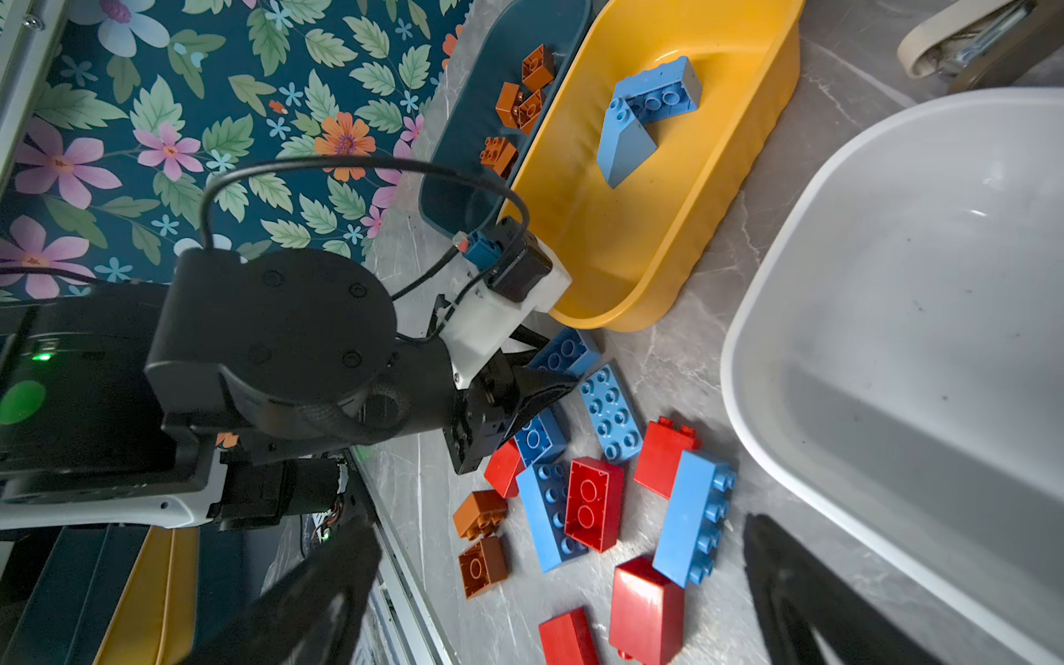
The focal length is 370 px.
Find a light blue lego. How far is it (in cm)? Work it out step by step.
Pixel: (540, 439)
Edges: (517, 447), (561, 430)
Span in the image = sqrt((561 - 517)^2 + (447 - 430)^2) = 47 px
Physical span ≈ 4.0 cm
Distance from the camera = focal length * physical span / span in the image = 370 * 4.0 / 47 = 31.5 cm
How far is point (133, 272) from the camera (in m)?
0.574
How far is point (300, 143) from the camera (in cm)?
63.0
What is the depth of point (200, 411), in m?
0.141
